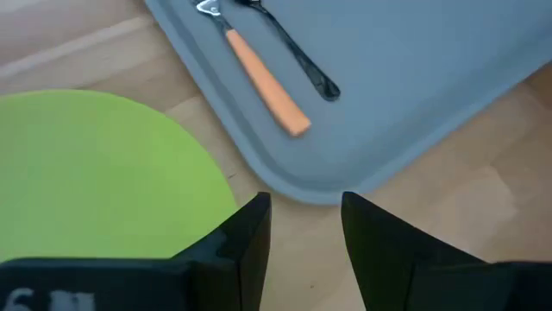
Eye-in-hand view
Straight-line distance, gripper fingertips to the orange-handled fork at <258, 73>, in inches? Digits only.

6.4

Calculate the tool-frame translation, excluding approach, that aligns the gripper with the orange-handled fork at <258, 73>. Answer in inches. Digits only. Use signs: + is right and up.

-1.1, 1.6

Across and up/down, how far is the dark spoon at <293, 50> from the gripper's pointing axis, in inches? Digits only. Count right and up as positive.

0.1, 2.4

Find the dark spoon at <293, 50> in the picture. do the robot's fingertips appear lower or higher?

lower

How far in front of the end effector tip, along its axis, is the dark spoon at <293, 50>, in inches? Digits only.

7.3

